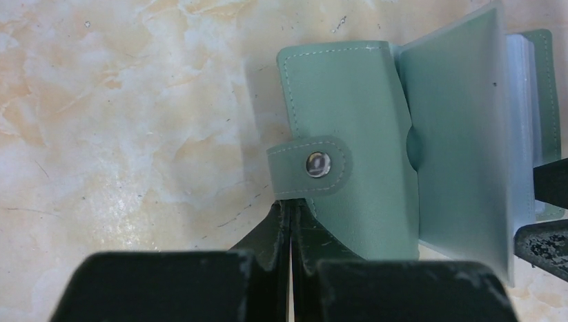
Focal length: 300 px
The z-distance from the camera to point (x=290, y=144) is one hundred twenty-one millimetres.
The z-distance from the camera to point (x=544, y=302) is one hundred seventy-one millimetres.
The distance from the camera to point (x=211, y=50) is one hundred forty-six millimetres.
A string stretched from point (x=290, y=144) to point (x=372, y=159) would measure thirty-six millimetres.
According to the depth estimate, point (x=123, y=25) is one hundred forty-one millimetres from the camera.
